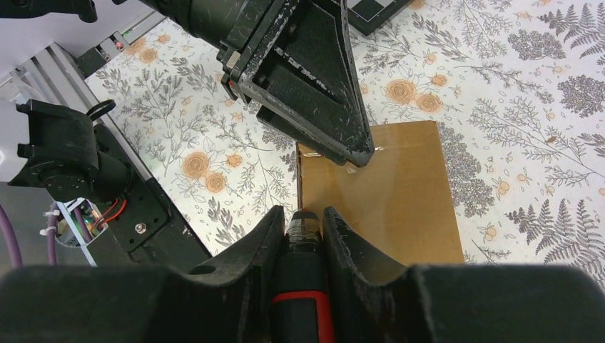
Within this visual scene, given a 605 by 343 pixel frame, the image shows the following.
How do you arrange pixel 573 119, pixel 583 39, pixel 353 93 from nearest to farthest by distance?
1. pixel 353 93
2. pixel 573 119
3. pixel 583 39

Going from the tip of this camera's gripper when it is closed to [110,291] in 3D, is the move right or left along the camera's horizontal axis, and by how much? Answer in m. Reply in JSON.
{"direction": "left", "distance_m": 0.020}

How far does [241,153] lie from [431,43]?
1.040 feet

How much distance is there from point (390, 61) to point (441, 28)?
0.305 ft

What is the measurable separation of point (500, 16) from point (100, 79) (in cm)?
62.8

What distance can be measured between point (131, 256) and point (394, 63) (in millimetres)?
446

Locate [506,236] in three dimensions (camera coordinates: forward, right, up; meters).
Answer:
(0.357, 0.235, -0.071)

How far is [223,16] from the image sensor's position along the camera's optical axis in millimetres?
178

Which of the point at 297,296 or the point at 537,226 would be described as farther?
the point at 537,226

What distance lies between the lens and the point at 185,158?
43.7cm

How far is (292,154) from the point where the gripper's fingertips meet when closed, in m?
0.274

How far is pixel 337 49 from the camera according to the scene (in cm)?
16.9

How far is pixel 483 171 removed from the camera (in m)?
0.382

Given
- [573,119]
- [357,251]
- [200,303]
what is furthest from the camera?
[573,119]

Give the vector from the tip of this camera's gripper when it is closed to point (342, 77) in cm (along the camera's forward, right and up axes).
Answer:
(2.1, 2.2, 7.2)

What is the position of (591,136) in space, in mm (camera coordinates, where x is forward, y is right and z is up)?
(381, 357, 48)

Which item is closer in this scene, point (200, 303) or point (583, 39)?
point (200, 303)

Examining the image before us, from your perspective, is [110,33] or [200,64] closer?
[200,64]

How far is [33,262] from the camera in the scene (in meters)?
0.410

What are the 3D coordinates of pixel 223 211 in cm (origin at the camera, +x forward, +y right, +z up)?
(40.6, -10.8, -4.7)

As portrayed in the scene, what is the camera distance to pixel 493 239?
358 mm

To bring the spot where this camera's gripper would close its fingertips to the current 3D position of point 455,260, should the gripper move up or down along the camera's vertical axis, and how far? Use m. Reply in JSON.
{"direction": "down", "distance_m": 0.039}

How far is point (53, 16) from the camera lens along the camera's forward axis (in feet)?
1.673

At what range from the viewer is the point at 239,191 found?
1.350 ft

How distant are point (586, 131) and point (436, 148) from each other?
29.7cm

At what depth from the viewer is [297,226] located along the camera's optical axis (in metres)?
0.136
